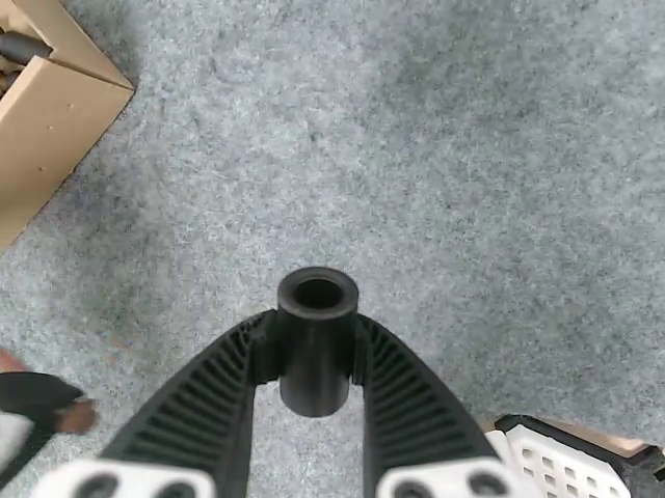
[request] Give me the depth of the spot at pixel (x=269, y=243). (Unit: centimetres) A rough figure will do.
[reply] It's 27 centimetres away.
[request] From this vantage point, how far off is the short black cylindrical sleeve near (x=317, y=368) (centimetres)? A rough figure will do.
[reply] It's about 12 centimetres away.
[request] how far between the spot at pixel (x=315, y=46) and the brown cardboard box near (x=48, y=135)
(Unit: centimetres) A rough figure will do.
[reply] The distance is about 15 centimetres.
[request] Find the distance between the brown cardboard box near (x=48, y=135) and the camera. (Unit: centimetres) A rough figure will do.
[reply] I'd estimate 25 centimetres.
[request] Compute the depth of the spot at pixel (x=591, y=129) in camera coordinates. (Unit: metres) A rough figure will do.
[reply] It's 0.23 metres away.
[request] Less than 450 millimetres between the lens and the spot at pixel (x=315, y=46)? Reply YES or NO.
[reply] YES.
